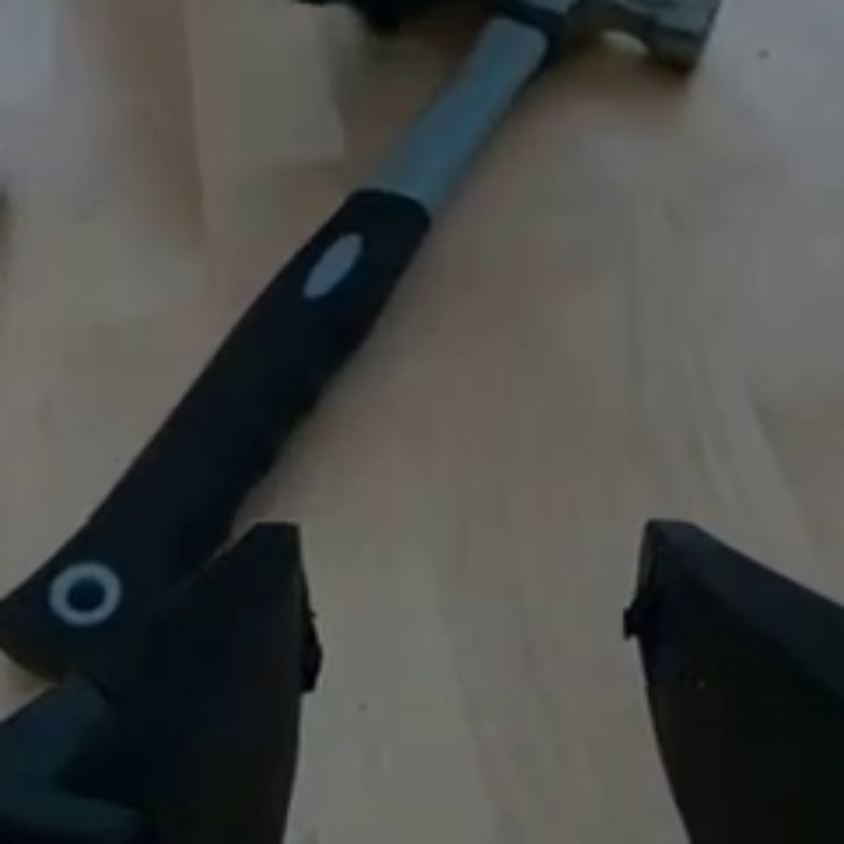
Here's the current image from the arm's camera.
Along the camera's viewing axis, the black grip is twenty-four centimetres out.
